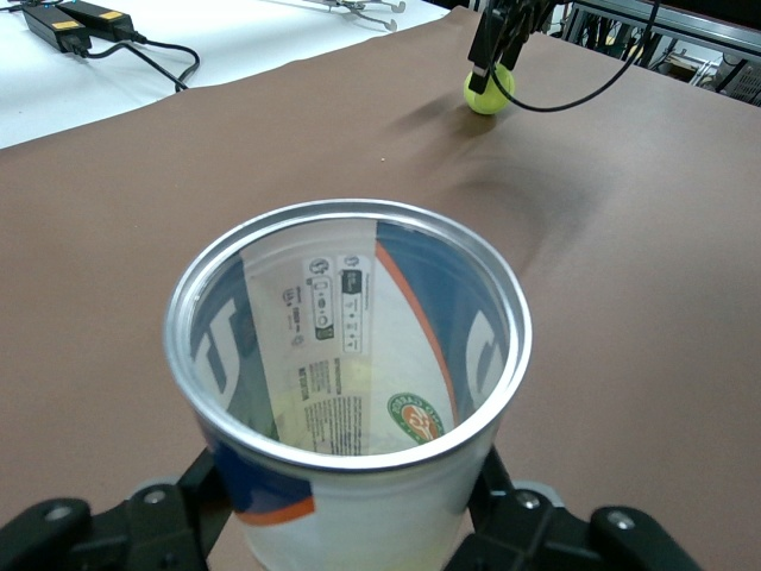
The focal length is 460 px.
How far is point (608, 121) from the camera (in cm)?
67.5
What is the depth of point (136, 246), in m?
0.384
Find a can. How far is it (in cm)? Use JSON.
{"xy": [347, 338], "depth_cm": 15.1}
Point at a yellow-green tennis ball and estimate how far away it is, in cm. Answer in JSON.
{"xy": [490, 101], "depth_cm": 60.7}
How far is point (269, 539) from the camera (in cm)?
11.3
